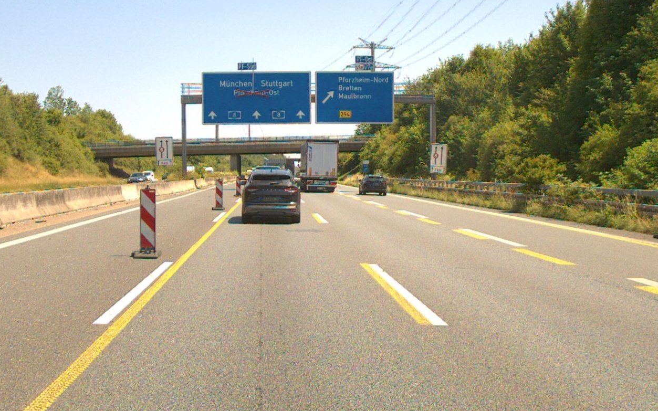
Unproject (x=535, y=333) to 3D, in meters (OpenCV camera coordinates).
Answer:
(2.02, 1.19, 8.44)

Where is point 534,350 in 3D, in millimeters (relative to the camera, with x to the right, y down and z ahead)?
(1799, 1209, 7542)

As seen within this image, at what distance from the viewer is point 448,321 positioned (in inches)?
353

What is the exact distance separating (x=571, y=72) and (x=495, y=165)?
7.64 m

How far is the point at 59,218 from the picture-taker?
26436 mm

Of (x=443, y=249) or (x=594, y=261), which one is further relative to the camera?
(x=443, y=249)

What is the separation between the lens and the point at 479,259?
15.9 m

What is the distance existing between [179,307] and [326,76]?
63756 millimetres

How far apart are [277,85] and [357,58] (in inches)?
286

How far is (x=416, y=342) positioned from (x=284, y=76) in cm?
6541

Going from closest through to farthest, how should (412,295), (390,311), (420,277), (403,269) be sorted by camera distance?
(390,311) < (412,295) < (420,277) < (403,269)

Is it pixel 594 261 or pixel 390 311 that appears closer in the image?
pixel 390 311

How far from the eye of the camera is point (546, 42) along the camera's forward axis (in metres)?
64.1

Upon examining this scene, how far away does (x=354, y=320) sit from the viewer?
8922mm

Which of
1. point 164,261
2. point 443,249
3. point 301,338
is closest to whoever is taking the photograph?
point 301,338

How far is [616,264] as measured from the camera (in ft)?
49.7

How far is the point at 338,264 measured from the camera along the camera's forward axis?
14294mm

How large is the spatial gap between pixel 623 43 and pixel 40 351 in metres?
41.8

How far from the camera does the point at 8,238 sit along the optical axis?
18844mm

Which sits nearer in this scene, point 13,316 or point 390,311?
point 13,316

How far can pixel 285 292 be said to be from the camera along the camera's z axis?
11.0 meters

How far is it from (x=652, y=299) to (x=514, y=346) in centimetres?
409

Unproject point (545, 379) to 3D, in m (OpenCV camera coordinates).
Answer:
(1.66, 1.28, 6.65)
